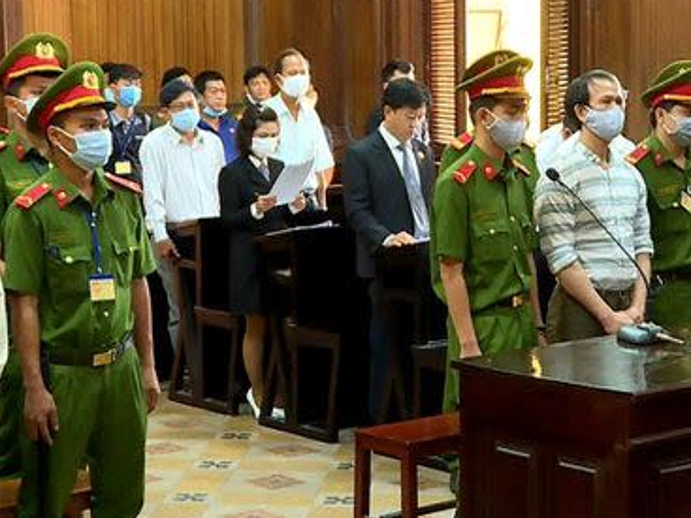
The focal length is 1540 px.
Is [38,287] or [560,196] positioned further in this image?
[560,196]

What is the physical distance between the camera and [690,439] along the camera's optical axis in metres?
3.54

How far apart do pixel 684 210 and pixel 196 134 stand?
11.4 feet

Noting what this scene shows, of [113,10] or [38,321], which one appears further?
[113,10]

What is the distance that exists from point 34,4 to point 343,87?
201cm

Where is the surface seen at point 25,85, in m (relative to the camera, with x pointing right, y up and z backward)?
(-1.06, 0.57, -5.07)

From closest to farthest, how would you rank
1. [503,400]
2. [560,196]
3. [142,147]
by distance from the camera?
1. [503,400]
2. [560,196]
3. [142,147]

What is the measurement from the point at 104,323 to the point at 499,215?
1.36 m

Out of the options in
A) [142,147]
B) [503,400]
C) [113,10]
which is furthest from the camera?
[113,10]

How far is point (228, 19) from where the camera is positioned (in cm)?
1038

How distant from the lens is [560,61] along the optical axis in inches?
342

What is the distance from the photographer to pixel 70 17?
9655 millimetres

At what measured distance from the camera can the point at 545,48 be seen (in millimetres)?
8619

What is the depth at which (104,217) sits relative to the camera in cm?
400

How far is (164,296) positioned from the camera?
25.8ft

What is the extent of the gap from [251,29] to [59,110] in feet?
21.4

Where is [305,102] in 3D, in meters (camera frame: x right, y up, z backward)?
(-0.23, 0.89, -8.80)

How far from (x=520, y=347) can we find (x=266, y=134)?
2.51 metres

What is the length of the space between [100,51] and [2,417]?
5.61 meters

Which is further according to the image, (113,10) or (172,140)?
(113,10)

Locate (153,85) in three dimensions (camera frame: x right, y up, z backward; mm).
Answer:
(-1259, 1135, -10086)

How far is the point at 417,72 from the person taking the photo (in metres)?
9.43

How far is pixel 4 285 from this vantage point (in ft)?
13.0
